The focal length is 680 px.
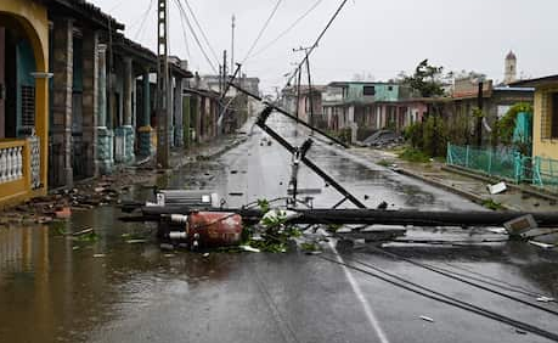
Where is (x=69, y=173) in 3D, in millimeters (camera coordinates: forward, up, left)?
(18135, -41, 5481)

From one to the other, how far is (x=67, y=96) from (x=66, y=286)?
1056 centimetres

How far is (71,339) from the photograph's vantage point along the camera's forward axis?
248 inches

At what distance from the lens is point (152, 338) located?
6.34 m

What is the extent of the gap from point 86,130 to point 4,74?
2.91m

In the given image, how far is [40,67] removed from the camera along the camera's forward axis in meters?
16.0

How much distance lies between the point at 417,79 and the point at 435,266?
4205cm

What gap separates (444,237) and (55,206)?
8.20 meters

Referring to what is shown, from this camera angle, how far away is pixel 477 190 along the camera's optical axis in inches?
784

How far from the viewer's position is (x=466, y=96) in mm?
33738

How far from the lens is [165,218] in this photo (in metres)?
11.2

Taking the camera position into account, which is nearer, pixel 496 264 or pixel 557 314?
pixel 557 314

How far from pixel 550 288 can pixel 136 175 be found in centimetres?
1697

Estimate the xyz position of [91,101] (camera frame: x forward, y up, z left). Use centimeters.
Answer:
(2068, 211, 563)

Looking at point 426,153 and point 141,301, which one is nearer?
point 141,301

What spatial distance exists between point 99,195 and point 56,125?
7.91 feet

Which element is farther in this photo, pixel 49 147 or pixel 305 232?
pixel 49 147

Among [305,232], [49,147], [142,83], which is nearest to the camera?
[305,232]

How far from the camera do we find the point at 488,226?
12109 mm

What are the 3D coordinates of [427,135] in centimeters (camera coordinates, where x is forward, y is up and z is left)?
(3481, 185, -768)

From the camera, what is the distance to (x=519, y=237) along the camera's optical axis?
1213 cm

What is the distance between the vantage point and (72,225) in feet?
42.1

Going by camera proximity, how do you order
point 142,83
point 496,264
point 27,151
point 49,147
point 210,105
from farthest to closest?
point 210,105 > point 142,83 > point 49,147 > point 27,151 > point 496,264
